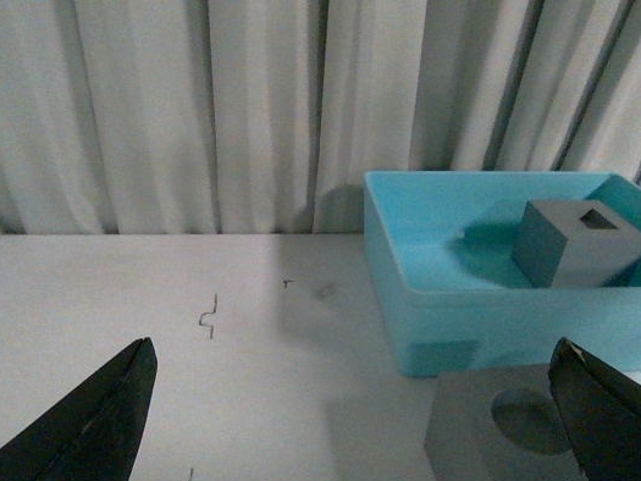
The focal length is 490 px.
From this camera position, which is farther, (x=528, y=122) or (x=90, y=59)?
(x=528, y=122)

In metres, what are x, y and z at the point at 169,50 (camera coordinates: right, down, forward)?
(-0.155, -0.195, 0.491)

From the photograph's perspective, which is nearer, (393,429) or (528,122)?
(393,429)

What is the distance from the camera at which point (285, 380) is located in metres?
0.429

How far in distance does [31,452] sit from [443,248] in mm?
590

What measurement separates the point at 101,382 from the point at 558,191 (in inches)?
24.55

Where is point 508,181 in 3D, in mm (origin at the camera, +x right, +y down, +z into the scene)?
(225, -71, 592)

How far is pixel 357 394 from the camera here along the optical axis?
1.372ft

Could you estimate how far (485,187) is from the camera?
59.3 centimetres

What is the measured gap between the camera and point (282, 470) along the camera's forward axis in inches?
13.97

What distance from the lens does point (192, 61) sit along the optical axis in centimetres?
50.3

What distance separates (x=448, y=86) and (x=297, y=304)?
30.1cm

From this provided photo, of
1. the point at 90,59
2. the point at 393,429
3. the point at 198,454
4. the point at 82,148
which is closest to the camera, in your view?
the point at 198,454

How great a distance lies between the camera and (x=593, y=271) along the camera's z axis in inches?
19.99

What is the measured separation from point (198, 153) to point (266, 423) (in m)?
0.318

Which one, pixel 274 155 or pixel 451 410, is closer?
pixel 451 410

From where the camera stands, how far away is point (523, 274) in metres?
0.580

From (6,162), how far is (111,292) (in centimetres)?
19.5

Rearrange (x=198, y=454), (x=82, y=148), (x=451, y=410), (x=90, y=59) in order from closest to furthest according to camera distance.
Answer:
(x=451, y=410) → (x=198, y=454) → (x=90, y=59) → (x=82, y=148)

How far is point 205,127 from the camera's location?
54.8 centimetres

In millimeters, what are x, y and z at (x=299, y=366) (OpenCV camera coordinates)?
(-19, 115, 444)

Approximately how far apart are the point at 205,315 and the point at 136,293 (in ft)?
0.287

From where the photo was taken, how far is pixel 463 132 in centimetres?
58.2
